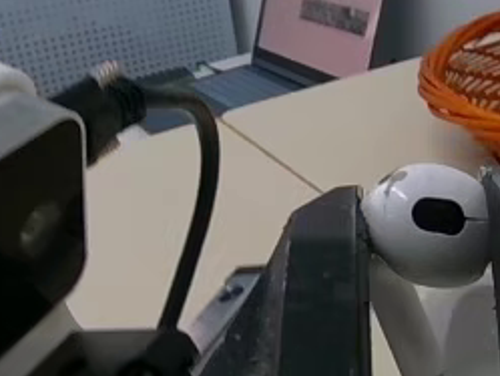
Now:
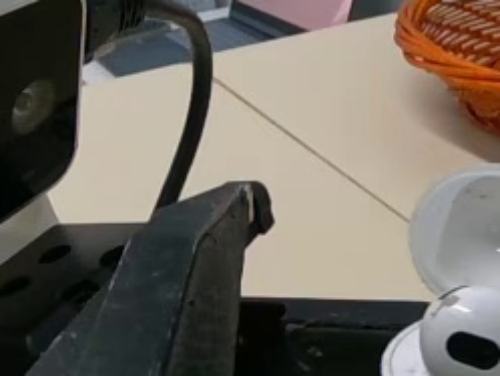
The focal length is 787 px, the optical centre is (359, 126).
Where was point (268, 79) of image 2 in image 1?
[291, 132]
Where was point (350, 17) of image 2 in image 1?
[372, 62]
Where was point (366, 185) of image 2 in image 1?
hidden
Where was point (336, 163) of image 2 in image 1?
hidden
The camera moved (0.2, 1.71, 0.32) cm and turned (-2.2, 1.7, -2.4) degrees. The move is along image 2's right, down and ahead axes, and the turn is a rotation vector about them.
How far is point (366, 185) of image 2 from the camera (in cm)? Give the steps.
Match in image 1: hidden, so can't triangulate
Depth ≈ 50.1 cm
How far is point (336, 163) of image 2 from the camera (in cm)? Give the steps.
Match in image 1: hidden, so can't triangulate
Depth ≈ 53.1 cm
